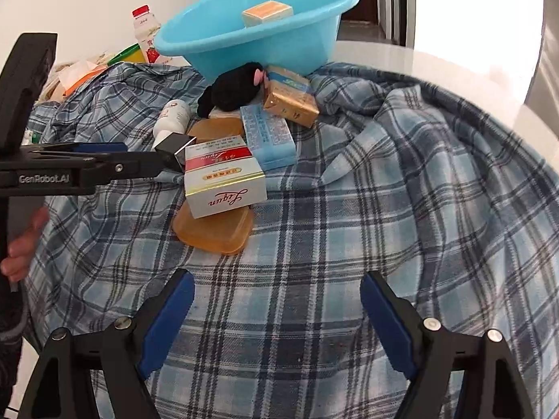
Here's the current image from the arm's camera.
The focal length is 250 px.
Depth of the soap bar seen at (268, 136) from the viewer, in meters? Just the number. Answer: 0.218
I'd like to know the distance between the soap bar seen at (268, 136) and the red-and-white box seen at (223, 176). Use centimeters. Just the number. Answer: 7.4
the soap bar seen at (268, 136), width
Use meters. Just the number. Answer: 0.041
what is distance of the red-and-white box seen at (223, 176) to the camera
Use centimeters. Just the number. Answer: 16.6
